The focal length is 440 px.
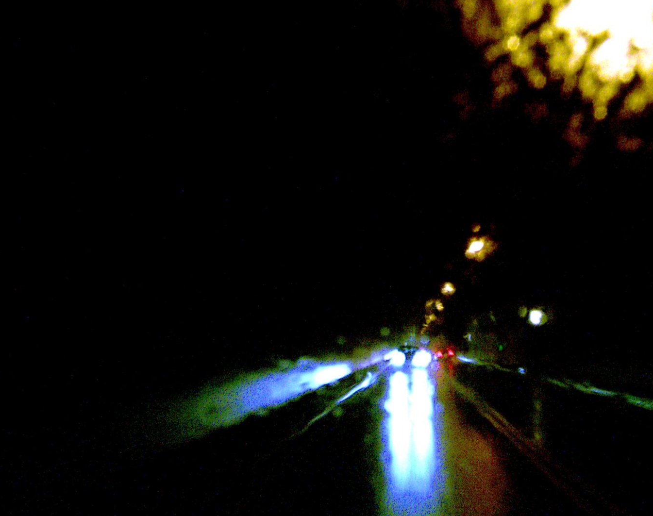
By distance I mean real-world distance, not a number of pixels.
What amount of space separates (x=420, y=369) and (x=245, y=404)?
19986 mm

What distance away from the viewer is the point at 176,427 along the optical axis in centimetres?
644

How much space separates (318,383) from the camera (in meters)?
15.0

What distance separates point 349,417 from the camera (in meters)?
10.1

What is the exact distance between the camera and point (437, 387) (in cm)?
1584

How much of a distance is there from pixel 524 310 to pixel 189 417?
23.1 meters

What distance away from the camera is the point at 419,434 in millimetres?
7764

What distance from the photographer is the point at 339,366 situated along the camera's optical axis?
1987 centimetres

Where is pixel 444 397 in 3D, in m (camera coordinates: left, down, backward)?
(-3.60, 4.27, -13.01)

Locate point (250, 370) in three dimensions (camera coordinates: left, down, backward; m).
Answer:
(1.63, 2.35, -9.56)

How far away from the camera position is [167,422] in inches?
248

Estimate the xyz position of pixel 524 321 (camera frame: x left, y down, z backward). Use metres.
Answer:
(-12.05, 3.64, -25.64)

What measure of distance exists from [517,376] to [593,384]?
20.7ft

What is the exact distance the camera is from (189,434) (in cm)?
666

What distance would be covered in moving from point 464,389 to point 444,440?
8.62 meters

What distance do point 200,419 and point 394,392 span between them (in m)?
9.20

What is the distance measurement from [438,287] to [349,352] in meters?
6.50

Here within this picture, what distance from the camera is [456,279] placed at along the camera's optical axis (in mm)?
22338
